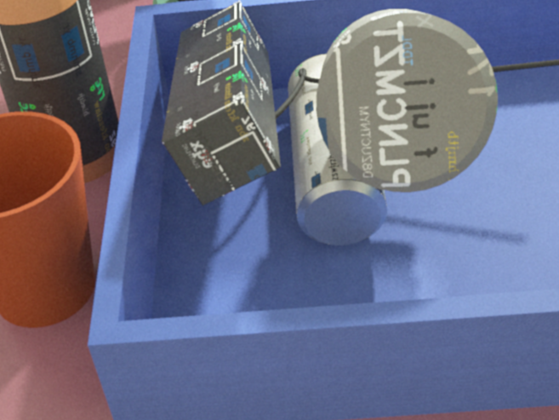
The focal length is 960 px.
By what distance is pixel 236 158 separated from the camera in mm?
483

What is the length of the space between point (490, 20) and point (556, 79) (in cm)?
6.5

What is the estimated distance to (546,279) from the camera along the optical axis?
55.0 cm

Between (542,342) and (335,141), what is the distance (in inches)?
5.38

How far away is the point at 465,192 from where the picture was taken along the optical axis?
0.608 meters

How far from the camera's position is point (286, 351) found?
455 millimetres

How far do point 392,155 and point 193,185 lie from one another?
0.103m

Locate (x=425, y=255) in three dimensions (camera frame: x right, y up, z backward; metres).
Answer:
(0.087, -0.027, -0.571)

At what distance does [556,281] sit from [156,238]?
0.239 metres

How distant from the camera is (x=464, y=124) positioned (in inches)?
18.00

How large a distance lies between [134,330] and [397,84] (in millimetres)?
171

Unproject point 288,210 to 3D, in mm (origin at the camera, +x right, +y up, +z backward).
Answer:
(5, -1, -608)

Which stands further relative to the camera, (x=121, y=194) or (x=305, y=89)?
(x=305, y=89)

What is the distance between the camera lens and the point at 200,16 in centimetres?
65.8

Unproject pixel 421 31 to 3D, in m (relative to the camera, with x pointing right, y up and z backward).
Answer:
(0.066, 0.083, -0.449)

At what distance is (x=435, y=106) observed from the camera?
1.496 feet

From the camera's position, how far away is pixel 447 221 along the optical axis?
0.590 m

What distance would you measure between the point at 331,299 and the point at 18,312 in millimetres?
180

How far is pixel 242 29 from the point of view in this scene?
1.944ft
